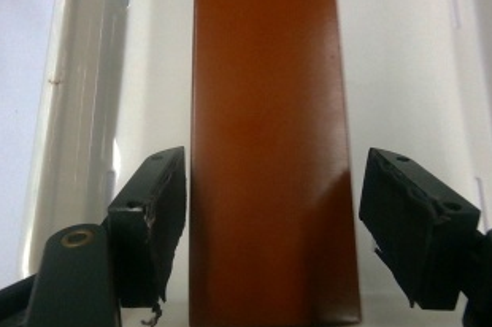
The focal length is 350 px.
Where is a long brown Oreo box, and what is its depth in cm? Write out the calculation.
Pixel: (265, 127)
Edges: (192, 149), (348, 149)
Size in the image = 348 - 192 = 156 px
Actual size ≈ 4.0 cm
Depth = focal length · actual size / size in the image = 350 · 4.0 / 156 = 9.0 cm
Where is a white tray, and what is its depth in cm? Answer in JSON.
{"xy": [78, 88], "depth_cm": 13.5}
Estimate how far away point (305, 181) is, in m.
0.087
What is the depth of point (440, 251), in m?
0.068
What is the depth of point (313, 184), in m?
0.087
